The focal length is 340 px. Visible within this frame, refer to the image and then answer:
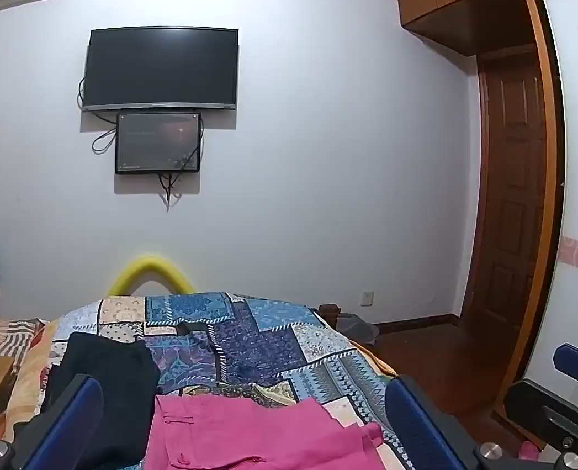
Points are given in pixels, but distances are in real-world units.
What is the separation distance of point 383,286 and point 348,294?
0.860 ft

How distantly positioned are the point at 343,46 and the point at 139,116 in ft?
3.96

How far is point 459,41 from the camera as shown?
6.075ft

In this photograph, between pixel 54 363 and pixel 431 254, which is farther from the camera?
pixel 431 254

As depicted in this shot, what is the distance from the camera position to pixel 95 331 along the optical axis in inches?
29.49

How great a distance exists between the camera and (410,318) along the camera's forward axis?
2261 millimetres

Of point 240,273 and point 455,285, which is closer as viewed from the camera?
point 240,273

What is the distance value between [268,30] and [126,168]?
1.05 metres

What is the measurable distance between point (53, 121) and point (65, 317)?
1090mm

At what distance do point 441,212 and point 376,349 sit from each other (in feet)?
3.36

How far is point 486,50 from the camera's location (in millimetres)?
1878

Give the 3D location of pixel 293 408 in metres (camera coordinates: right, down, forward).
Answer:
(0.017, 0.327, 0.588)

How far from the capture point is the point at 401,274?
2151mm

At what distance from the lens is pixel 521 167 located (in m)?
1.83

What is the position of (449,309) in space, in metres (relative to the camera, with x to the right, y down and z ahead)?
(1.261, 0.529, 2.394)

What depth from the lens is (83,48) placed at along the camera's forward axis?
129.5cm

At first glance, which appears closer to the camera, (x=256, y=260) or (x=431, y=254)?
(x=256, y=260)

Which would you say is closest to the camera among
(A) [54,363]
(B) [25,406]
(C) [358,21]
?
(B) [25,406]

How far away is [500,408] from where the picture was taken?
1.21 m

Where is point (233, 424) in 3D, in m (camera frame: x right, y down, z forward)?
(-0.085, 0.307, 0.484)

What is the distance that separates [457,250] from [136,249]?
84.70 inches

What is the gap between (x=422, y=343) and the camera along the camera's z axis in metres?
2.06

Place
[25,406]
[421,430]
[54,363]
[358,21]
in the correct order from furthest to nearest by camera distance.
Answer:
[358,21]
[54,363]
[25,406]
[421,430]
